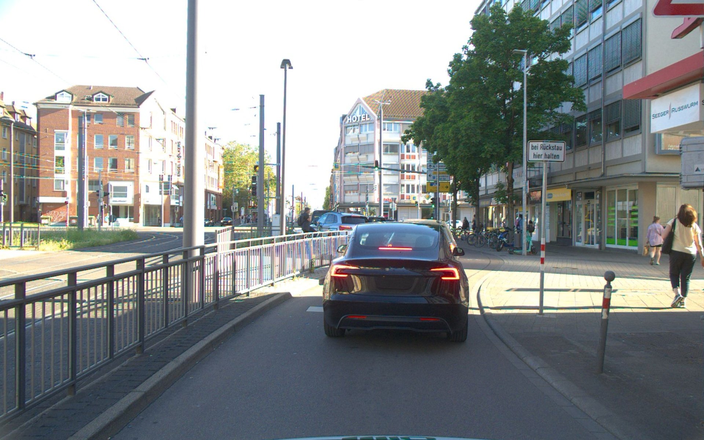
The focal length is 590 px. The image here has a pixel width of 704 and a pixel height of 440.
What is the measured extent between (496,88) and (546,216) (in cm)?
1384

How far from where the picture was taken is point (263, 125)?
25966 mm

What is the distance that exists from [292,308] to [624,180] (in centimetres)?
2111

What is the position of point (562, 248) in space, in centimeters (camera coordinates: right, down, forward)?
(1039, 154, 3006)

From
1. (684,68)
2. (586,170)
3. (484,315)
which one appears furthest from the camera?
(586,170)

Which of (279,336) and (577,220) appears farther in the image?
(577,220)

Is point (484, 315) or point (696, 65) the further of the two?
point (484, 315)

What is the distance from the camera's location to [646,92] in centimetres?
915

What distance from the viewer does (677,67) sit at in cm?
823

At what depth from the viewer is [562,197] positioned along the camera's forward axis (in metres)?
30.6

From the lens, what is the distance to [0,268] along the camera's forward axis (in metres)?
15.4

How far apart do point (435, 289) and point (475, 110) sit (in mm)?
22655

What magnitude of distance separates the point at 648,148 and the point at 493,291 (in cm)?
1698

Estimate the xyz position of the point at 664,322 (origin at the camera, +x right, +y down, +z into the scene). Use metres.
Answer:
(4.43, 1.46, 8.53)

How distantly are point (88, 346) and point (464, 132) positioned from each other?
24546 millimetres

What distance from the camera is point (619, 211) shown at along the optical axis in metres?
27.9

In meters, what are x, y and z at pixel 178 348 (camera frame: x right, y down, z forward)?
(-1.88, 1.32, 6.21)

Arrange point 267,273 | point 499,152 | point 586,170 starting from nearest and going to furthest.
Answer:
point 267,273
point 499,152
point 586,170

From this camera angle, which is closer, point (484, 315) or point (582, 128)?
point (484, 315)

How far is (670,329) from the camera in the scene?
8.01 m

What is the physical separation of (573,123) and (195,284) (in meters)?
29.7

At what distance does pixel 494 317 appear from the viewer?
9.14 meters

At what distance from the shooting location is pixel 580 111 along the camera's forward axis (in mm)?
27378
